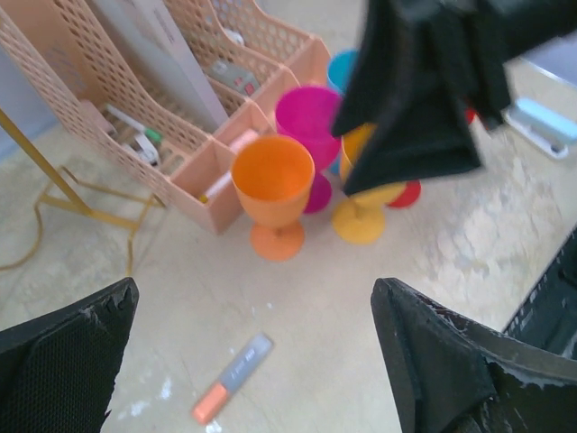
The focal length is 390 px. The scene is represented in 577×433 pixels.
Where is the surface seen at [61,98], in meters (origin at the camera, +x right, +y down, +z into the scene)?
(-0.295, -0.153, 0.497)

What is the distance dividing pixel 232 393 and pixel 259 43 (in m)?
0.56

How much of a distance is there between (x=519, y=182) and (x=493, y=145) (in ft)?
0.23

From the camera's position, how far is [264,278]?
0.51 metres

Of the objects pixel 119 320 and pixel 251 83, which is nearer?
pixel 119 320

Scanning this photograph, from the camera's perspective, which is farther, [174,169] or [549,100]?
[549,100]

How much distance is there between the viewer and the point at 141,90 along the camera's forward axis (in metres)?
0.53

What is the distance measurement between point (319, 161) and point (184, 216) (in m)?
0.23

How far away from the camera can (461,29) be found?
15.1cm

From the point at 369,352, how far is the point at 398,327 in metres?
0.37

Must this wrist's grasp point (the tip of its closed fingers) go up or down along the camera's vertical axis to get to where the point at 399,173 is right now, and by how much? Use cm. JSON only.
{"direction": "up", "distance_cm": 5.1}

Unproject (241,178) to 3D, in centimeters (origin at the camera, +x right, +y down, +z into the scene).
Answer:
(-5.0, -4.0, 40.5)

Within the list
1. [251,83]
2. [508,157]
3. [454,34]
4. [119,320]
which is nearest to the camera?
[119,320]

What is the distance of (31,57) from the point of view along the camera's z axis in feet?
1.43

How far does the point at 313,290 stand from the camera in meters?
0.50

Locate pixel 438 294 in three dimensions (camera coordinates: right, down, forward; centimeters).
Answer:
(19.3, 10.1, 50.0)

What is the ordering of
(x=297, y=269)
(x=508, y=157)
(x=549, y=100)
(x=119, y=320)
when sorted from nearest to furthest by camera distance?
(x=119, y=320) < (x=297, y=269) < (x=508, y=157) < (x=549, y=100)

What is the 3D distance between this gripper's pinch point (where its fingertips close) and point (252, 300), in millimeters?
360

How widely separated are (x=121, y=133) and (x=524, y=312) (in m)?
0.63

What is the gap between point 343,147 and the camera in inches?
15.92

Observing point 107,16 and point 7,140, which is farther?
point 7,140

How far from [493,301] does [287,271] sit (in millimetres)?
268

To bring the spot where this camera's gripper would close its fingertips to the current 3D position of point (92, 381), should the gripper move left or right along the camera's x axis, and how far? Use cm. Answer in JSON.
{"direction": "left", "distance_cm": 4.6}

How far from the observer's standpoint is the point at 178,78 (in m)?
0.44

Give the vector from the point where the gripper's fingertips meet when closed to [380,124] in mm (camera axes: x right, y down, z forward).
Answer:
(57, -73, 52)

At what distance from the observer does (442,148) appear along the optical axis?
0.668 ft

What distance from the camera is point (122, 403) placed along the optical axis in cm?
44.1
